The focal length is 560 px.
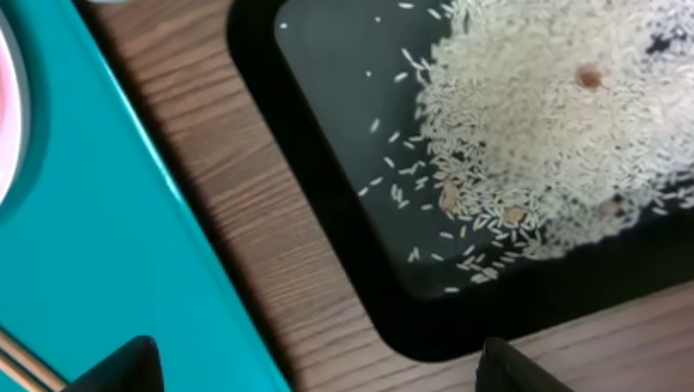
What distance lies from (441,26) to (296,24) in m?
0.067

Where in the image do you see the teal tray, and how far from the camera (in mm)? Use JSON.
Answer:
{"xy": [117, 254], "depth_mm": 309}

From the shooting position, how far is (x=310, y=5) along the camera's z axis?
25.3 cm

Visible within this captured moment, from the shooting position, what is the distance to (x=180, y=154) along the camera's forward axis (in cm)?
28.7

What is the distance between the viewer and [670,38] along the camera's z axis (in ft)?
0.792

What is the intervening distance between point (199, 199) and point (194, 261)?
3.6 centimetres

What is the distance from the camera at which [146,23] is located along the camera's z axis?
26.6 cm

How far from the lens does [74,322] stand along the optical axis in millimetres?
328

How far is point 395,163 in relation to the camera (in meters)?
0.274

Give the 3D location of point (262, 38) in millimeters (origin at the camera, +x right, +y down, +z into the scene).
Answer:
(-40, -75, 258)

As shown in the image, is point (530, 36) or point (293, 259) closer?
point (530, 36)

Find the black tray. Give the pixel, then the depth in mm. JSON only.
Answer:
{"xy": [339, 65], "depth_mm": 261}

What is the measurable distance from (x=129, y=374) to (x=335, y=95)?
0.662 ft

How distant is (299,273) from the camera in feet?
0.992

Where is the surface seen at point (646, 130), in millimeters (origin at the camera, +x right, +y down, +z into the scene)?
(135, -30, 256)

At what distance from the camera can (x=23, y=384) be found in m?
0.341

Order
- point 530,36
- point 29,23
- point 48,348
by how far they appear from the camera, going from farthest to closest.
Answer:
point 48,348
point 29,23
point 530,36

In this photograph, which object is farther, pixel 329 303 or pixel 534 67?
pixel 329 303

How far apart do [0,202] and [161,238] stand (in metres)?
0.084
